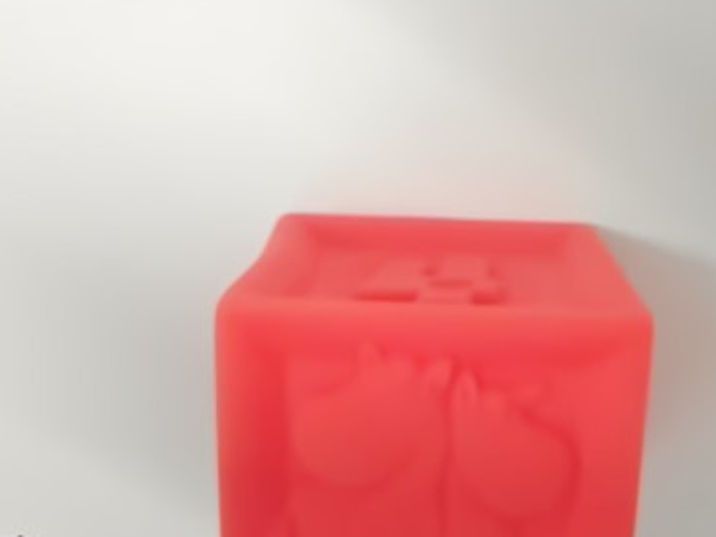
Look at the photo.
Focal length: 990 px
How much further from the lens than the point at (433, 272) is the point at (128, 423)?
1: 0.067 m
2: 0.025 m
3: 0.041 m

3

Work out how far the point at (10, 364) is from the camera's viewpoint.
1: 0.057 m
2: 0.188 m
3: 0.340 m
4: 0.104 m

2

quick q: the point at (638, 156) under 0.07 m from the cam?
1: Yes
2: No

2

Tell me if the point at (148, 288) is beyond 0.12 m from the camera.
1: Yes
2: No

1

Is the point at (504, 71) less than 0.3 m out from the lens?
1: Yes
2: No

1

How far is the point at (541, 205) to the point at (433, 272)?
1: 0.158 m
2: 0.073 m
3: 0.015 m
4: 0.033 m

4

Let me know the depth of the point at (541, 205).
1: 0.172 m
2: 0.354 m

1

